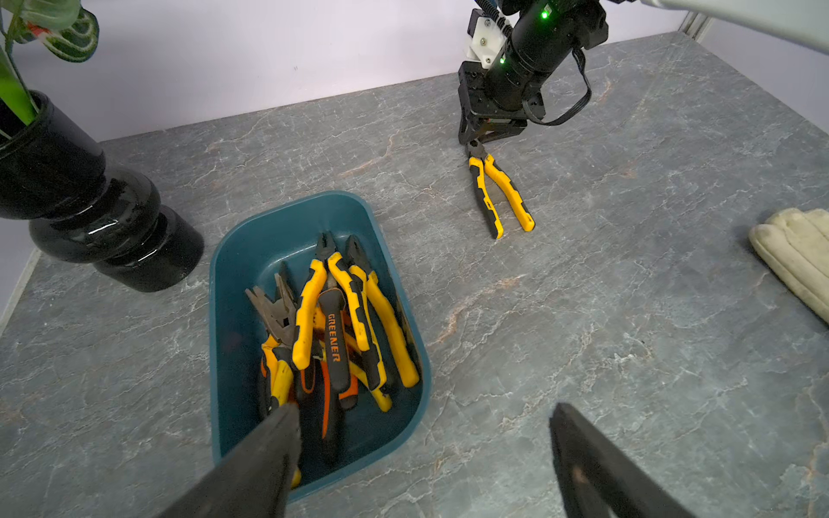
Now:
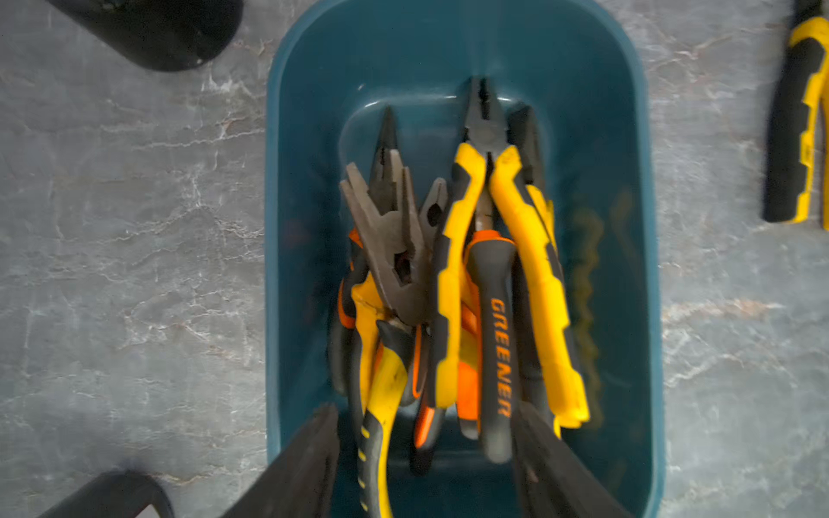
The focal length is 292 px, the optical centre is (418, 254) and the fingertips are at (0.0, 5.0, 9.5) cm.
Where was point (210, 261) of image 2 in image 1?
[183, 382]
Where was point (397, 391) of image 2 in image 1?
[283, 377]
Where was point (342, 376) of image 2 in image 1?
[265, 404]
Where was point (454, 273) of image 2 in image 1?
[305, 308]
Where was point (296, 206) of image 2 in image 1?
[235, 326]
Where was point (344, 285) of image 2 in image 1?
[263, 353]
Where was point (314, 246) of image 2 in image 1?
[246, 342]
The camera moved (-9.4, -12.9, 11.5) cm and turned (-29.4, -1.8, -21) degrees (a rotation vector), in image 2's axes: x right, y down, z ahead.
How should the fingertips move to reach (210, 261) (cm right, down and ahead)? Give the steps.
Match in image 1: (183, 382)
Lens distortion: small, but non-square pixels can throw off triangulation
Depth by eye ≈ 18.7 cm
Right of the camera = (x − centre x) × depth / focal length = (210 − 418) × 18.7 / 292 = -13.3 cm
Down from the camera = (y − centre y) × depth / focal length = (261 − 254) × 18.7 / 292 = 0.4 cm
Offset = (right, down, depth) − fingertips = (-13.3, 0.4, 18.7) − (0.0, 5.0, 9.5) = (-13.3, -4.6, 9.2) cm
Between the fingers? no
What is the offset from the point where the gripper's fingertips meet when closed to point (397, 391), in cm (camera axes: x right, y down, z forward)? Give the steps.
Match in image 1: (283, 377)
Lens distortion: small
Corrected for the turn = (283, 377) rotated by (29.4, 1.8, 21) degrees = (292, 172)
Shift in y = 172 − 391 = -219 px
Pixels from centre = 172 − 254 = -82 px
Depth = (focal length × move down − pixels from centre × move ahead) / shift = (292 × (-12.9) − (-82) × 11.5) / (-219) = (-3766.8 − (-943)) / (-219) = -2823.8 / (-219) = 12.9 cm
Right of the camera ≈ -0.9 cm
Down from the camera ≈ 5.7 cm
Offset = (right, down, depth) − fingertips = (-0.9, 5.7, 12.9) − (0.0, 5.0, 9.5) = (-0.9, 0.7, 3.4) cm
Between the fingers? no
